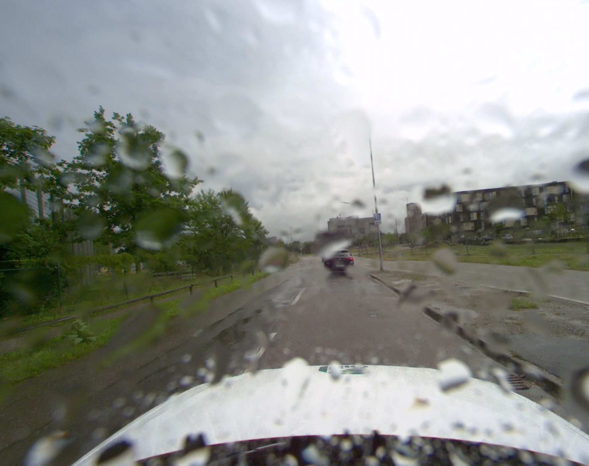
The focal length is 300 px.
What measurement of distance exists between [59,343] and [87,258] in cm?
514

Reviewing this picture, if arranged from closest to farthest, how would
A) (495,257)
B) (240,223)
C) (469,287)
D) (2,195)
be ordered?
(469,287) < (2,195) < (495,257) < (240,223)

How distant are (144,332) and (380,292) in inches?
258

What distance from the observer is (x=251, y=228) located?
1453 inches

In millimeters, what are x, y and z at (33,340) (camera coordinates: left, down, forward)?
(5266, 2205, 7005)

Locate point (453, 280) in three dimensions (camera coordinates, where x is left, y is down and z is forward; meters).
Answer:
(-5.76, 1.68, 10.14)

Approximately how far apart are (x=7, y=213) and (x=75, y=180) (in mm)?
4303

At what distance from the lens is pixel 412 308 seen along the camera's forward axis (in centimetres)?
685

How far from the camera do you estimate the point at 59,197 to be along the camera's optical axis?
65.6 feet

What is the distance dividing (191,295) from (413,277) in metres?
9.17

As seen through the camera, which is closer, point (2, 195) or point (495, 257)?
point (2, 195)

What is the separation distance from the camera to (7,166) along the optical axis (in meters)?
11.9

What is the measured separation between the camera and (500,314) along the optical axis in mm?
5200

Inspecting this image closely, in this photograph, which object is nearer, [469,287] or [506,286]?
[506,286]

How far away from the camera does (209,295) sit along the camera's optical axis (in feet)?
38.6

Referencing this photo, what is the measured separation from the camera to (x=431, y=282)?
10.3 meters

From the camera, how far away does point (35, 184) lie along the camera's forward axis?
1393 cm

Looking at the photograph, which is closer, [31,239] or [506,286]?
[506,286]

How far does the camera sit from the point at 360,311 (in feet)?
22.6

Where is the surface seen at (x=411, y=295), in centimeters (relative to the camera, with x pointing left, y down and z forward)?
(-340, 177, 824)

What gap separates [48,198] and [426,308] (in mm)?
20890

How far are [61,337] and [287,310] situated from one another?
4.56m

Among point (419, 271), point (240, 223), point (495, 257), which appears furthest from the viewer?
point (240, 223)
